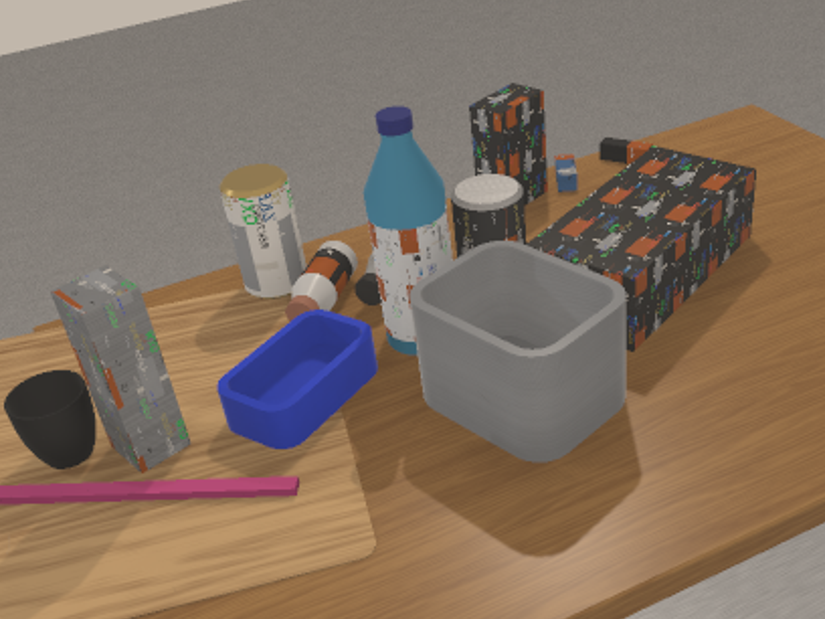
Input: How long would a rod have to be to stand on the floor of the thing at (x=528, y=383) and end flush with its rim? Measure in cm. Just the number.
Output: 9.5
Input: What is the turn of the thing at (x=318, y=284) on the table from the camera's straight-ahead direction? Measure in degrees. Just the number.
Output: 21
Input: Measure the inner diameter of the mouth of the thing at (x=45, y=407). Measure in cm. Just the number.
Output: 6.0
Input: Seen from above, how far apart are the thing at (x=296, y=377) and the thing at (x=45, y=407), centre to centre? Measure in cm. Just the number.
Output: 20.3
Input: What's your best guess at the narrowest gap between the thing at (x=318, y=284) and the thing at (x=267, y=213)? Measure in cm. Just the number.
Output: 0.9
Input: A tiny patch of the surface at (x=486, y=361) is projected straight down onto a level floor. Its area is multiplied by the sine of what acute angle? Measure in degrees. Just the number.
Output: 0
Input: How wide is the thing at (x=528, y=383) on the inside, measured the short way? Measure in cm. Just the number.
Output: 10.5
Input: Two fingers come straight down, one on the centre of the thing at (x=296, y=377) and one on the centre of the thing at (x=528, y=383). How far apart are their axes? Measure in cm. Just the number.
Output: 19.3
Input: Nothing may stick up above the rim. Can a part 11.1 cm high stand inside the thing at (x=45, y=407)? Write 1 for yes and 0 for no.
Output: 0
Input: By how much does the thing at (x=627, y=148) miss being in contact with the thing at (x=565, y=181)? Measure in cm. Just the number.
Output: 4.1
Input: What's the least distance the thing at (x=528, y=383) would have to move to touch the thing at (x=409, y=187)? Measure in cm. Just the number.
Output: 2.4
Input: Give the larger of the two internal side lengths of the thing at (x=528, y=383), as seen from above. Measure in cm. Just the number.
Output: 13.6
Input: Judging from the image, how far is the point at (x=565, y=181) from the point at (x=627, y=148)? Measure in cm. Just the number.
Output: 9.7
